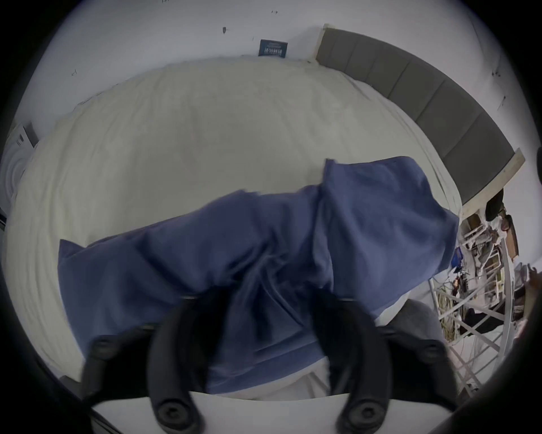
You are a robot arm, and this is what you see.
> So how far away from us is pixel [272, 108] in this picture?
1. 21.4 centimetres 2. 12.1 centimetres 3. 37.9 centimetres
1.
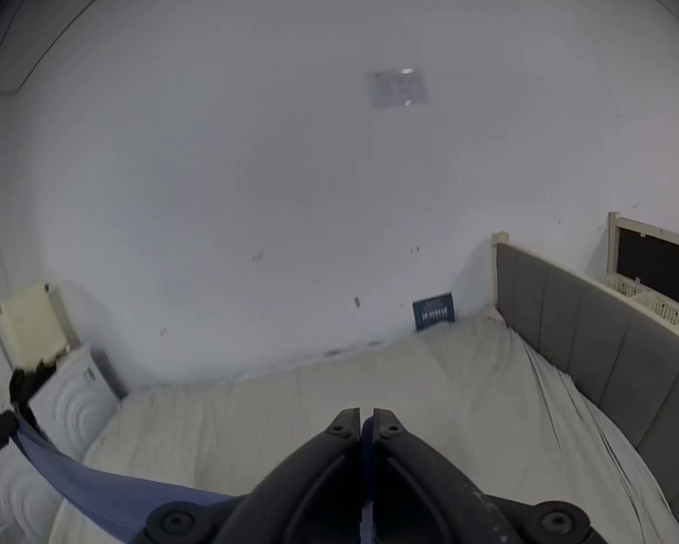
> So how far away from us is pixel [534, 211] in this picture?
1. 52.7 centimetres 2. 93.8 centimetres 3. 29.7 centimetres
2.
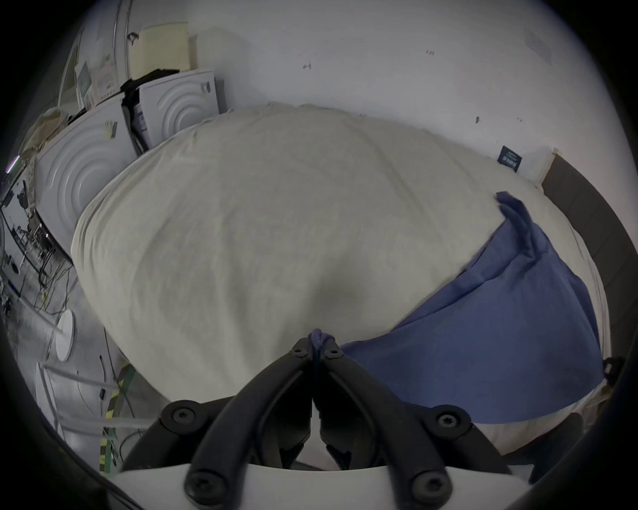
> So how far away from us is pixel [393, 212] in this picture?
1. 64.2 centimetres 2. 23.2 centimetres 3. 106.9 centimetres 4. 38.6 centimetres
2.
